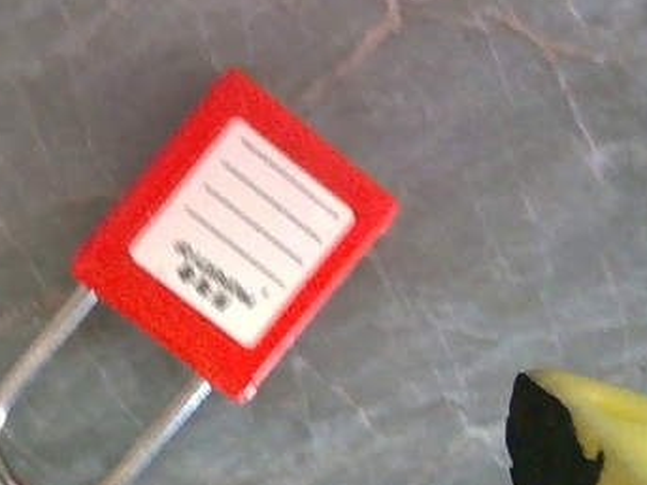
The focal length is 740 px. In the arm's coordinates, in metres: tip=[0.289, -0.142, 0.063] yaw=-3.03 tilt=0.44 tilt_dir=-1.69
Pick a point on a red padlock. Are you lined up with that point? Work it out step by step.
Red padlock: pixel (238, 231)
Spot straight below the gripper: (224, 338)
Error right in the picture ≈ 0.003 m
Error up in the picture ≈ 0.019 m
Picture right, in the arm's axes = (cos(yaw), sin(yaw)) = (cos(-3.03), sin(-3.03)) = (-0.994, -0.111)
Picture up, in the arm's axes = (-sin(yaw), cos(yaw)) = (0.111, -0.994)
Move = error right × picture right + error up × picture up = 0.003 × (-0.994, -0.111) + 0.019 × (0.111, -0.994) = (-0.001, -0.019) m
Goal = tip + move = (0.289, -0.142) + (-0.001, -0.019) = (0.288, -0.161) m
Distance to move = √((-0.001)² + (-0.019)²) = 0.019 m
Lined up (within 0.02 m)? 0.019 < 0.02, so yes
